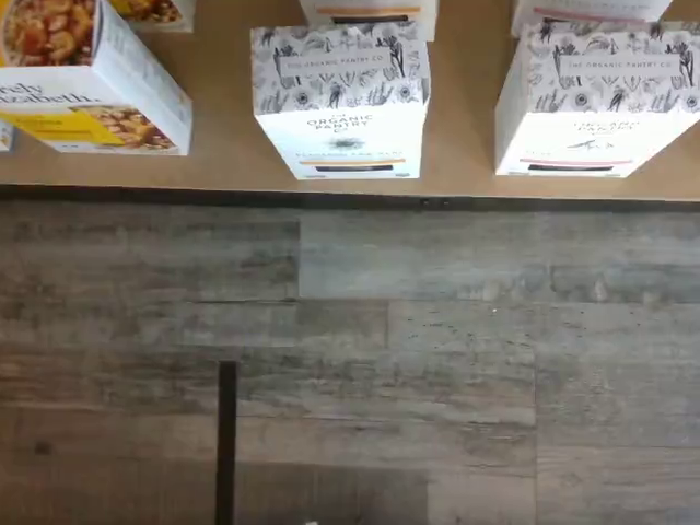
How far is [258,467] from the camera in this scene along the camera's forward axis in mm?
683

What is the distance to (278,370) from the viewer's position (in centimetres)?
69.3

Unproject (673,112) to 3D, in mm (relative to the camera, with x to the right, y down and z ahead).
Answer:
(209, -108, 443)

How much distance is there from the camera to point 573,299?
0.677m

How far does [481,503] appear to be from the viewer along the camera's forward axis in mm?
660

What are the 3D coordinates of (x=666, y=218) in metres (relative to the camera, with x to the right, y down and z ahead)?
(0.315, -0.058, 0.680)

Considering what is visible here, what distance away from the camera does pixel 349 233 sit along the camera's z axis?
70.7 cm

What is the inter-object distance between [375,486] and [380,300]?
18.9 centimetres

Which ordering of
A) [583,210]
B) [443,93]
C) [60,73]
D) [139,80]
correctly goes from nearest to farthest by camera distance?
[60,73] < [139,80] < [443,93] < [583,210]

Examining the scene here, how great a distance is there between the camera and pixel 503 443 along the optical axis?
665mm

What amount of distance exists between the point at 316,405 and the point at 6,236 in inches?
15.48

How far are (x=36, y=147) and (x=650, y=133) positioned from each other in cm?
56.8

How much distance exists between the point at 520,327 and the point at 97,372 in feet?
1.471

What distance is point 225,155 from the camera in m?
0.651

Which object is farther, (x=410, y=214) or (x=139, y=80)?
(x=410, y=214)

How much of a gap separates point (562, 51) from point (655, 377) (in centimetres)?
36.6

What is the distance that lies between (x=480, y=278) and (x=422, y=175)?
0.131 metres

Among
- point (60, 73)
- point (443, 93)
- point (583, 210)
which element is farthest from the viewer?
point (583, 210)

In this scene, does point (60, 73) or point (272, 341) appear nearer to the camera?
point (60, 73)

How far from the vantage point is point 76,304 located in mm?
720

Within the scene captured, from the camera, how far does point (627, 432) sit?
65.7 centimetres

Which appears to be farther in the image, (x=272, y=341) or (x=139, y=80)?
(x=272, y=341)

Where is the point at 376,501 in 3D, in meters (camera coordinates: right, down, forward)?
(0.018, 0.229, 0.669)
